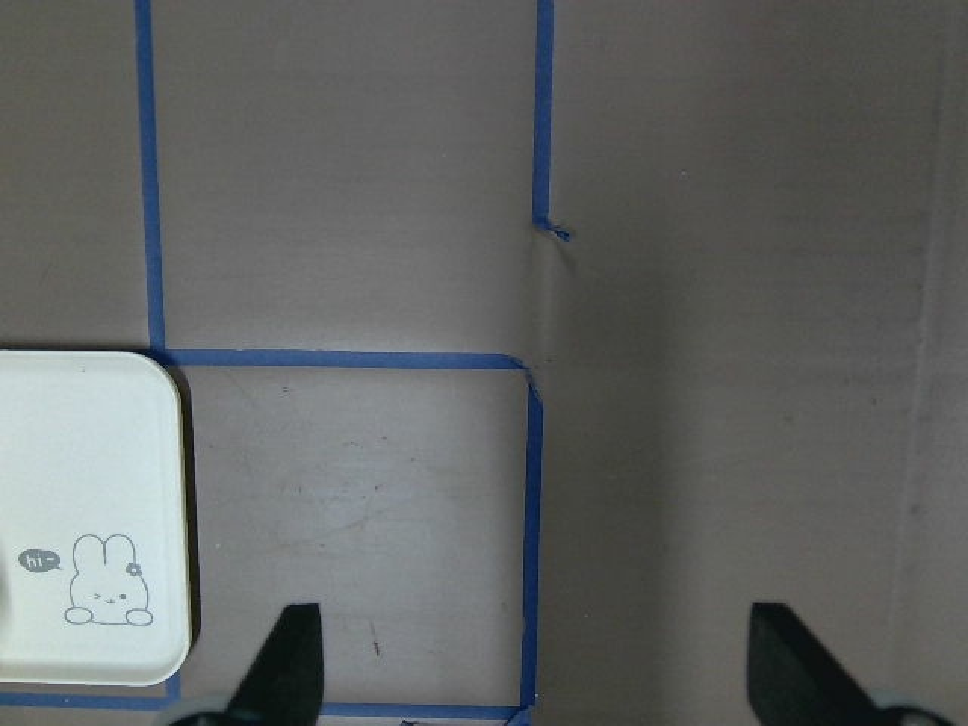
3 centimetres: is the grey line-drawn bunny wider than that?
Yes.
How far is the grey line-drawn bunny from where the picture was taken? I need it in cm. Leave out the unit.
46.7
